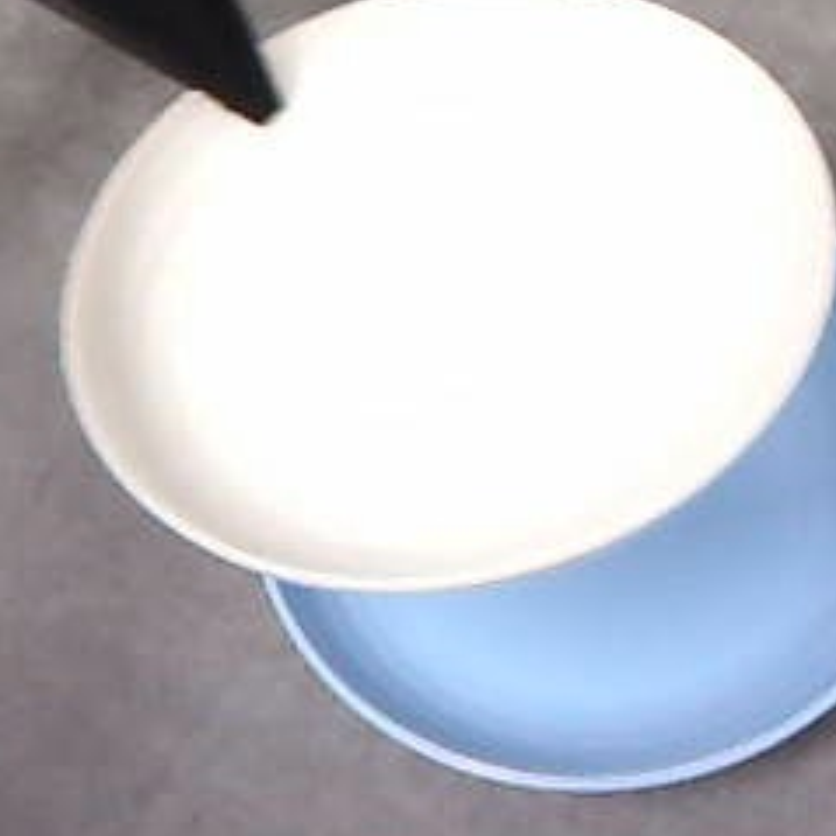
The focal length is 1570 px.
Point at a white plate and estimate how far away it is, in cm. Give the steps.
Position in the image: (424, 330)
Endpoints: (108, 457), (796, 113)
Span in pixels = √((796 - 108)² + (457 - 113)²) = 769 px
Actual span ≈ 18.9 cm
Distance = focal length × actual span / span in pixels = 1570 × 18.9 / 769 = 38.6 cm
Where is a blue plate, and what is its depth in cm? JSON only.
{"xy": [652, 662], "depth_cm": 43.4}
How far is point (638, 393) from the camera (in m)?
0.387
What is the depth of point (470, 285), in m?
0.417
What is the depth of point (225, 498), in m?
0.385
